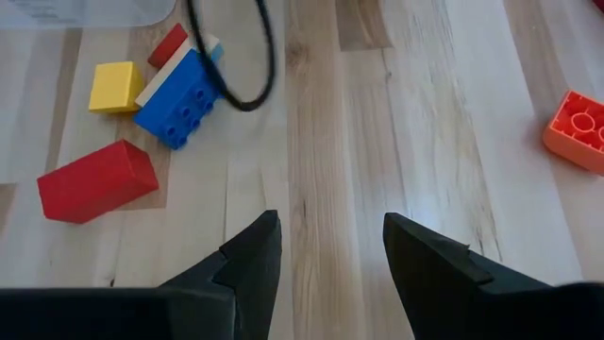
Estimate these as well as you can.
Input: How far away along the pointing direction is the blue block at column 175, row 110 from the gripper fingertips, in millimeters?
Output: about 110 mm
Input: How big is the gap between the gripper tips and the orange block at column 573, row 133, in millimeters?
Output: about 179 mm
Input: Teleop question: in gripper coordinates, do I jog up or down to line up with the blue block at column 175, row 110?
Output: up
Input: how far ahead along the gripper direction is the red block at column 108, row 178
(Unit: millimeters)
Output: about 84 mm
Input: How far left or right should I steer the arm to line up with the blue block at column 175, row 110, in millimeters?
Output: left: 99 mm
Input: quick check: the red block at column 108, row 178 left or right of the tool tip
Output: left
